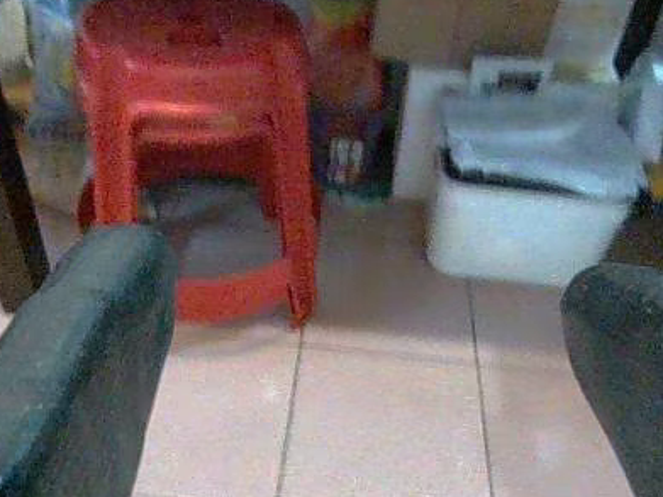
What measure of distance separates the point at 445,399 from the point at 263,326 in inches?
11.84

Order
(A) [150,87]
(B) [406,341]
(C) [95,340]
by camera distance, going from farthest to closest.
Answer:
(B) [406,341] → (A) [150,87] → (C) [95,340]

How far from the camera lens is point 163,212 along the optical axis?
1303mm

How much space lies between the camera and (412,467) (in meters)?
0.932

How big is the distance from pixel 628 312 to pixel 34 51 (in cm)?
126.0

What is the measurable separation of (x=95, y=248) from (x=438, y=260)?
114.5 centimetres

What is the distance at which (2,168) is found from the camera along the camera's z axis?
91.5 cm

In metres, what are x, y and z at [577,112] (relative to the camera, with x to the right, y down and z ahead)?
(0.411, -0.226, 1.144)

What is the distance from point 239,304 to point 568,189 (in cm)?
53.0

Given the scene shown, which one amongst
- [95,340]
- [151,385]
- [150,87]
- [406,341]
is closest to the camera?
[95,340]

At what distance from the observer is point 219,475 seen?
0.906 metres

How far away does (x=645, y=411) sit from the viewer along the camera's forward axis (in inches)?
3.33

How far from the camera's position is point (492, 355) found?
108.2cm

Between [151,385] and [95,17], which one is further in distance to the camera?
[95,17]

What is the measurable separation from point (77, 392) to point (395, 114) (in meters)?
1.294

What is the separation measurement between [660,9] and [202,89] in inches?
36.62

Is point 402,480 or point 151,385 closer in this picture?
point 151,385

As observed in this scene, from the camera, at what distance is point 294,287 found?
1.042m

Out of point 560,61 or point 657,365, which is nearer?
point 657,365

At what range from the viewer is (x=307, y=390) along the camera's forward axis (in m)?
1.011

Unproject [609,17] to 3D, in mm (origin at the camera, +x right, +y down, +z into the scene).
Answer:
(482, -399, 1178)

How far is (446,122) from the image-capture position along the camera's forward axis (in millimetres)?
1101

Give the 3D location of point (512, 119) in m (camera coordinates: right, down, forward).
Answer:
(0.297, -0.210, 1.121)
